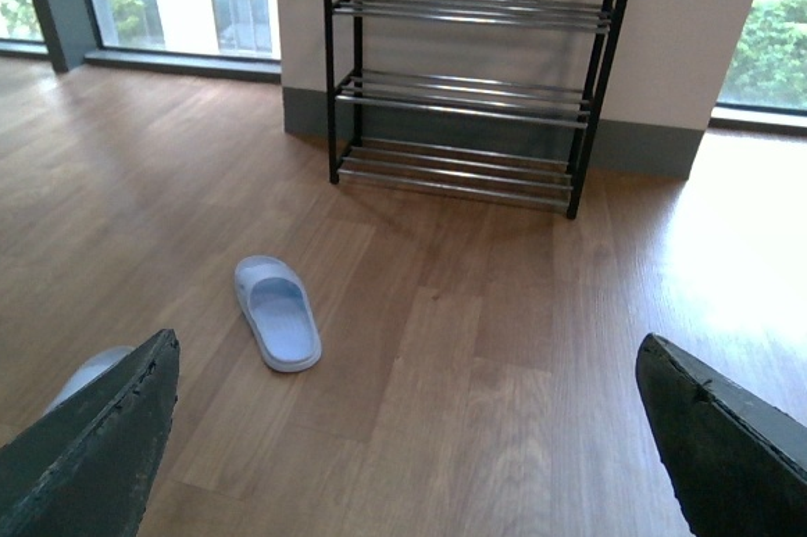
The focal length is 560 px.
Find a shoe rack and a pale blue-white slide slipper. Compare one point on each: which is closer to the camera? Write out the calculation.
Shoe rack: pixel (478, 172), depth ≈ 127.3 cm
Pale blue-white slide slipper: pixel (271, 293), depth ≈ 88.4 cm
Depths: 88.4 < 127.3
Closer: pale blue-white slide slipper
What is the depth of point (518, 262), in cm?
97.0
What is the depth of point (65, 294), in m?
0.889
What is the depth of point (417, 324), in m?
0.836
